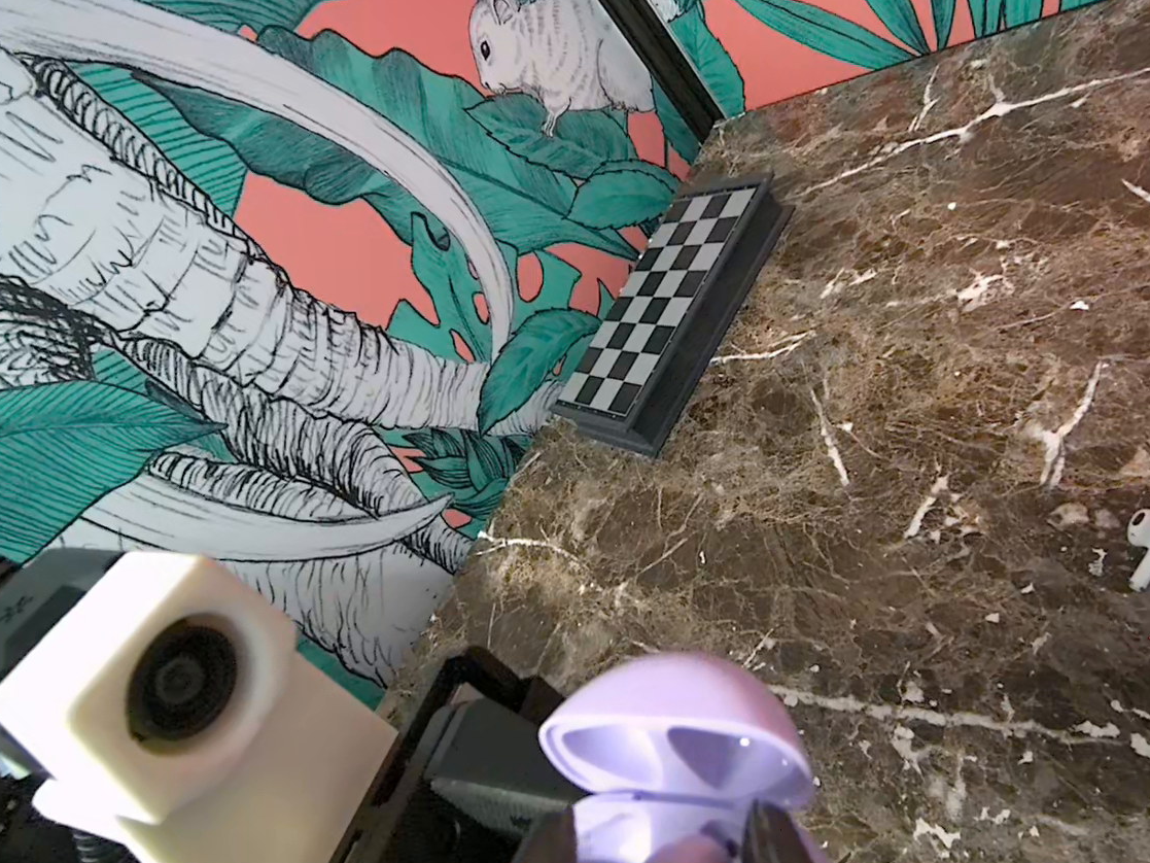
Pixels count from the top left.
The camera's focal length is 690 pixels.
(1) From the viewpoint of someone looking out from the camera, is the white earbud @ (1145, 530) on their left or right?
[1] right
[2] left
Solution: [1] right
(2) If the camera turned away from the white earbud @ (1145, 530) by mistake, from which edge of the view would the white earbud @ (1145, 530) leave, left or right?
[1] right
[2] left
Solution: [1] right
